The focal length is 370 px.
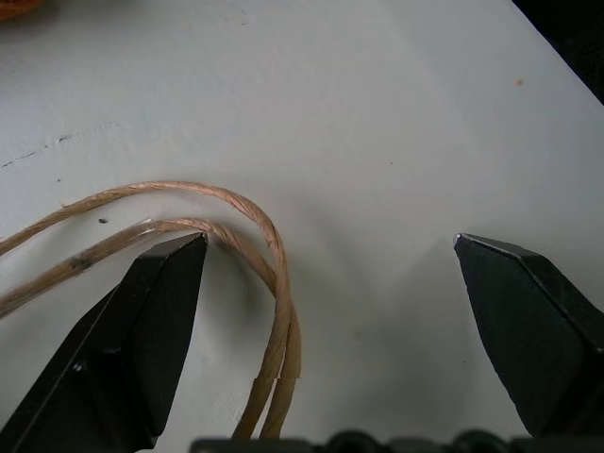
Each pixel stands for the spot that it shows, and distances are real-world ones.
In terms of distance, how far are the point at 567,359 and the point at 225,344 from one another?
0.234 feet

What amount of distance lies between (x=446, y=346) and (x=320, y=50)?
100mm

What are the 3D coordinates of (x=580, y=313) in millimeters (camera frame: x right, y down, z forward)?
(49, 15, 64)

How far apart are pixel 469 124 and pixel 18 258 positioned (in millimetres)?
134

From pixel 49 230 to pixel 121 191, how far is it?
0.84 inches

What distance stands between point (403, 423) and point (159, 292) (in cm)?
6.2

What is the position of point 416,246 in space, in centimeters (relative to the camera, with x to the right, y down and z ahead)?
(3.2, 0.5, 10.3)

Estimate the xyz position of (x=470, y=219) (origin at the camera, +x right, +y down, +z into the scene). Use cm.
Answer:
(4.9, -0.3, 10.6)

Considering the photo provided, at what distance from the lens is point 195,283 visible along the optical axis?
0.303 feet

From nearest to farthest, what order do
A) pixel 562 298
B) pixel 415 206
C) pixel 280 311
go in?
pixel 562 298
pixel 280 311
pixel 415 206

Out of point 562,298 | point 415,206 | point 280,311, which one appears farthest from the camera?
point 415,206

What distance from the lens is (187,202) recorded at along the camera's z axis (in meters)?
0.105

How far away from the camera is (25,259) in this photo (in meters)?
0.096

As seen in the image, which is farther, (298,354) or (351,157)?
(351,157)

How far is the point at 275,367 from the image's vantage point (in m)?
0.078

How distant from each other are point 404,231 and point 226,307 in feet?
0.172

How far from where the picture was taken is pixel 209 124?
113mm

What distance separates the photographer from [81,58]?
11.9 cm

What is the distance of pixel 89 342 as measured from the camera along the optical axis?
6.1cm

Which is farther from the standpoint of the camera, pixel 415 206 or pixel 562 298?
pixel 415 206

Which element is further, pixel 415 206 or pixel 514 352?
pixel 415 206

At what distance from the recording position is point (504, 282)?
0.261ft

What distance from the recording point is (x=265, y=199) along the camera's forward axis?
0.104 meters
